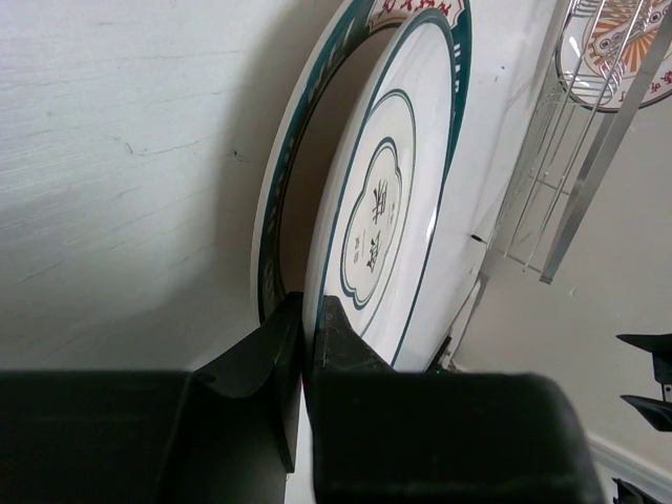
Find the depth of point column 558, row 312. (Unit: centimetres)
91.7
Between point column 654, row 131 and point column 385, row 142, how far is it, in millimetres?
752
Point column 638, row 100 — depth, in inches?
15.4
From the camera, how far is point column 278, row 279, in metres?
0.140
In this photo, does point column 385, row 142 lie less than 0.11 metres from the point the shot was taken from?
no
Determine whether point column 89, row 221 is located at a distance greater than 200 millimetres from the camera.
no
